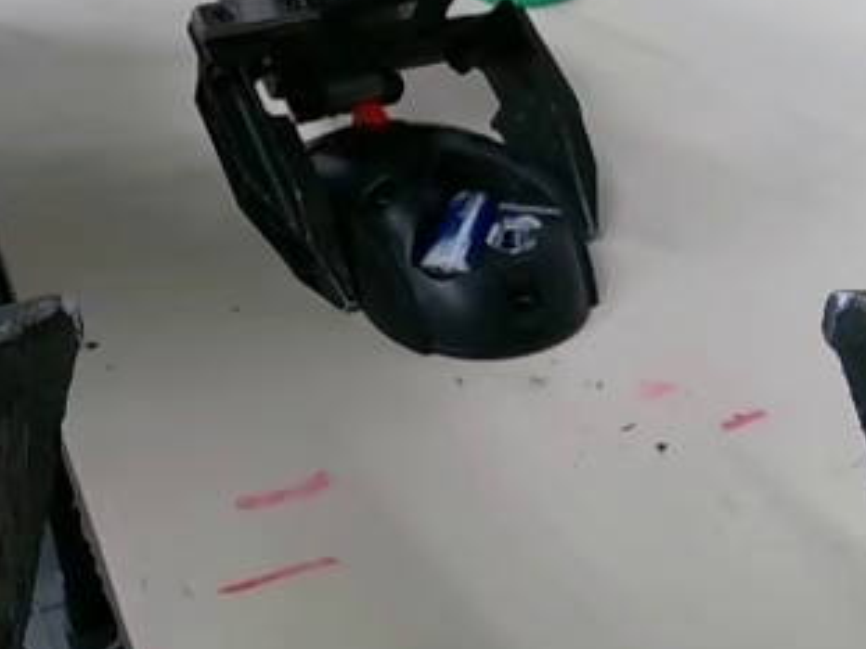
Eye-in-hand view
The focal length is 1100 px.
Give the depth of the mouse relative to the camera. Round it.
0.27 m
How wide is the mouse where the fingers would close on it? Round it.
0.06 m
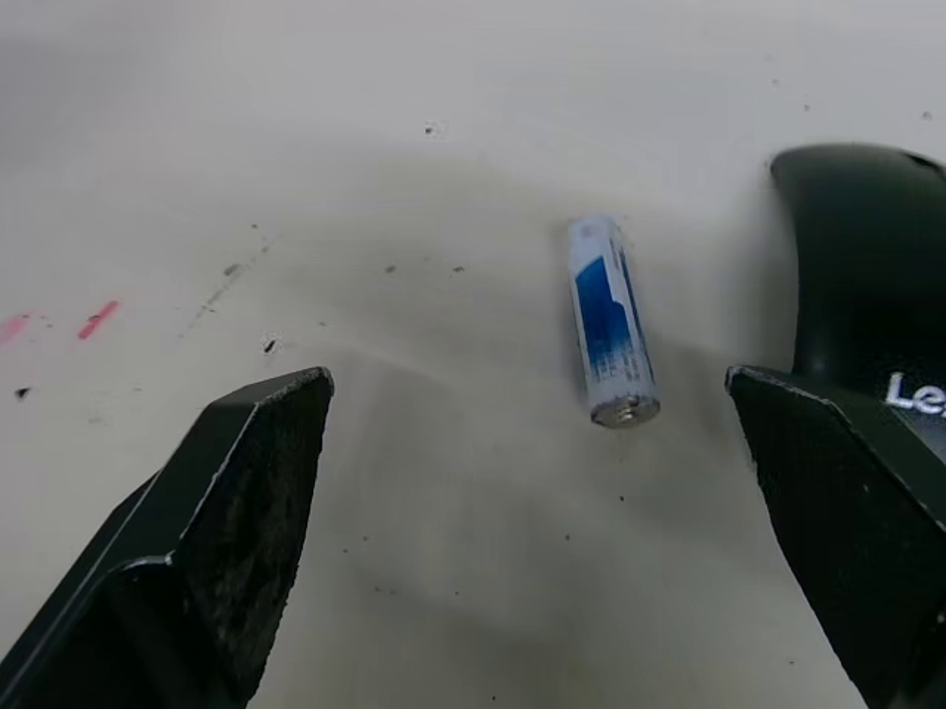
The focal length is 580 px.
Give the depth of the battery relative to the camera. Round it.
0.11 m
